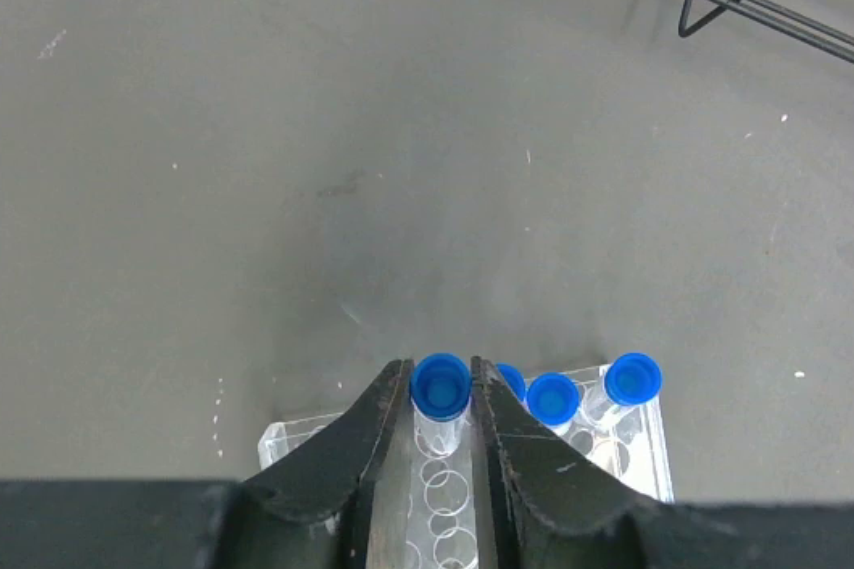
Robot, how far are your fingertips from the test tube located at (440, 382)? 1.7 centimeters.
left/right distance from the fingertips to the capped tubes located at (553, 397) Right 2.8 centimeters.
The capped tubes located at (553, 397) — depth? 15.5 centimeters.
